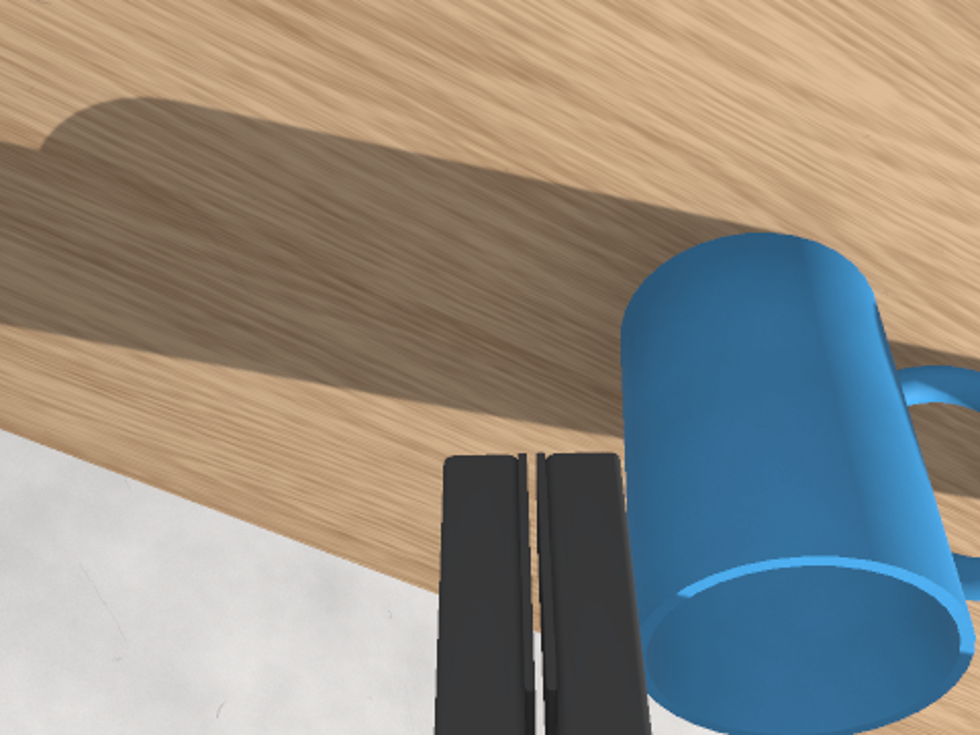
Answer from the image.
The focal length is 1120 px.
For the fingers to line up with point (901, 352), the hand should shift 11.6 cm to the right.
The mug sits 12.4 cm from the gripper's fingertips.
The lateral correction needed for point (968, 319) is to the right.
